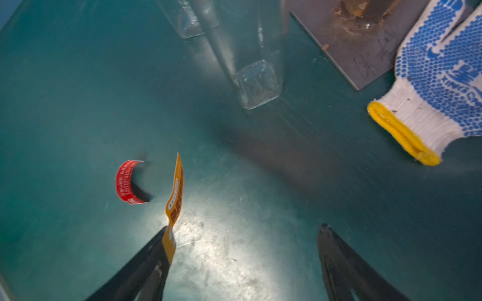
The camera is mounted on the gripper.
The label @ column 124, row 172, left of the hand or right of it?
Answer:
left
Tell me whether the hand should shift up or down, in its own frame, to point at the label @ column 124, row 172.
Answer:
down
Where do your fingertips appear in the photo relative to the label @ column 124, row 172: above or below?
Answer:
below
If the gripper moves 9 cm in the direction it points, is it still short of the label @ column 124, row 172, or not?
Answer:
yep
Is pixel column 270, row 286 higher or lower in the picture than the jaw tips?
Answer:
lower
